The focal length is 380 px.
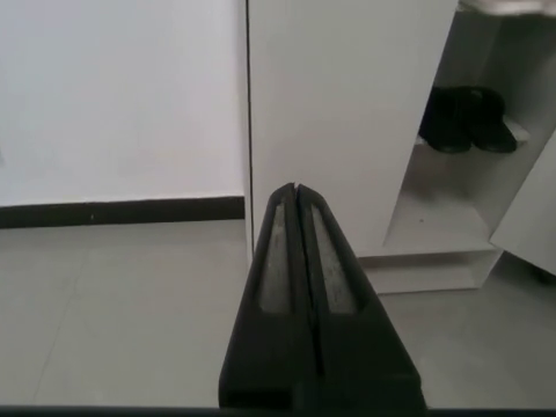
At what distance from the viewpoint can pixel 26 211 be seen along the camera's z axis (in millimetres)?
918

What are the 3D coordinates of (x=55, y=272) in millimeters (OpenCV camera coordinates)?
(-518, 149, 859)

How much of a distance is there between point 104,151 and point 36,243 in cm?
31.0

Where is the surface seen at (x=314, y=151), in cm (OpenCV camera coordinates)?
(5.3, -8.4, 56.4)

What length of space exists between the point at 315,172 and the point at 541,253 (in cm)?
45.5

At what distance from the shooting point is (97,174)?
88.0cm

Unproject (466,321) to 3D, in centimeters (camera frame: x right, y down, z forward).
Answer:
(39.4, 23.7, 80.3)

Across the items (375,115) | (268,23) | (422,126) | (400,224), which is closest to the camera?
(268,23)

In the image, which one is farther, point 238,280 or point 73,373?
point 238,280

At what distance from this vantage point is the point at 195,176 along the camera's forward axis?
0.91m

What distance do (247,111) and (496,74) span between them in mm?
553

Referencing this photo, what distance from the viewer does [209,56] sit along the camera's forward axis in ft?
2.42

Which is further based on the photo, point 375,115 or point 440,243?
point 440,243

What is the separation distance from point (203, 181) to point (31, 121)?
384 millimetres

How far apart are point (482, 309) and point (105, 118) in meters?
0.90

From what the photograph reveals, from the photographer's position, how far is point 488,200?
788 mm

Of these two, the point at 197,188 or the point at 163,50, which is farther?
the point at 197,188

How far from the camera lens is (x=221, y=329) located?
76.9cm

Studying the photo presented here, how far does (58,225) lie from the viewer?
37.34 inches

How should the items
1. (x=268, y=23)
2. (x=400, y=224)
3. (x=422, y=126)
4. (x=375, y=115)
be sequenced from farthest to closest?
(x=400, y=224) > (x=422, y=126) > (x=375, y=115) > (x=268, y=23)

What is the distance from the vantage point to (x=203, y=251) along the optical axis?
0.91 metres

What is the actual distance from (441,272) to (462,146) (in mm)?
335

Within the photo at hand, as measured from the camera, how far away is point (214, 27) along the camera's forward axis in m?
0.70
